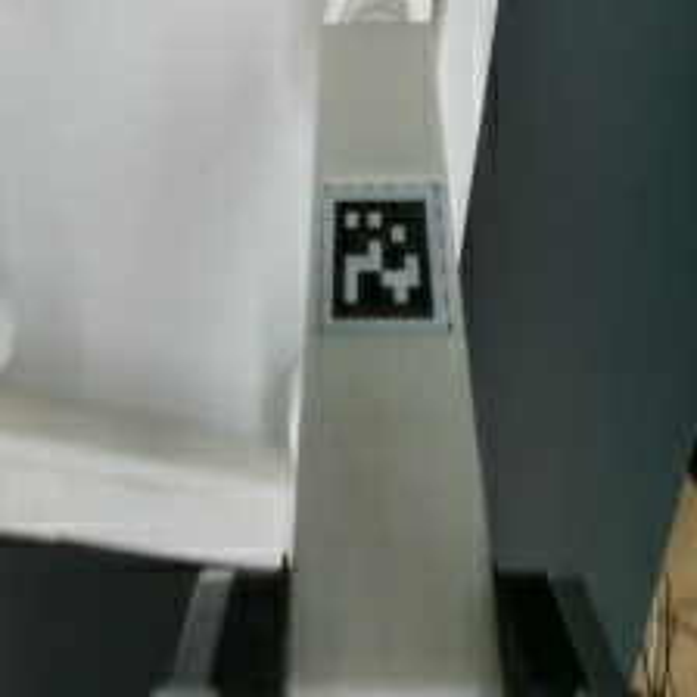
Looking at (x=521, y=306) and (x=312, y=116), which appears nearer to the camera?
(x=312, y=116)

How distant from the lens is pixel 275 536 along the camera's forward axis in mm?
241

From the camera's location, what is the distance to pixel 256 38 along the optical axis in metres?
0.220

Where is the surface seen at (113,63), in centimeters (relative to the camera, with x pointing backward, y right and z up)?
(-21.6, -10.5, 6.9)

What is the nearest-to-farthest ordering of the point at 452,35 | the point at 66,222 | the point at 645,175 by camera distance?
the point at 452,35 → the point at 66,222 → the point at 645,175

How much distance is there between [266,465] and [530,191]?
15.4 cm

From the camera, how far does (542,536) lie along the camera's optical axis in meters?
0.297

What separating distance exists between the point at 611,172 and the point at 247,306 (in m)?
0.189

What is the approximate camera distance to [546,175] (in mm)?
249

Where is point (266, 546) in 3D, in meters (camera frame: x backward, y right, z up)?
(-0.242, -0.043, -0.056)

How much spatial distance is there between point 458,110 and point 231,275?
115mm

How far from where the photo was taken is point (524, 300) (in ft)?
0.859

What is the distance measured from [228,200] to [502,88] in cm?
13.5

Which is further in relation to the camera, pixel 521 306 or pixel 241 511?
pixel 521 306

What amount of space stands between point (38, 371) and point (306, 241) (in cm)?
13.5

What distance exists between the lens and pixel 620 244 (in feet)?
0.857

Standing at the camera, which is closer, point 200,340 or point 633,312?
point 200,340

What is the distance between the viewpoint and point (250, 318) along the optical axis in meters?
0.245

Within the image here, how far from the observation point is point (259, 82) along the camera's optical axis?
0.224 meters

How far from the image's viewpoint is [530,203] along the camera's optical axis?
0.824ft

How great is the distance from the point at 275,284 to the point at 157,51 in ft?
0.256

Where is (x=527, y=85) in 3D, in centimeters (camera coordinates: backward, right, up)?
(-23.9, 8.4, 7.0)

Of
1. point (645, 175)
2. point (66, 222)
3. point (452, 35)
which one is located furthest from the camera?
point (645, 175)
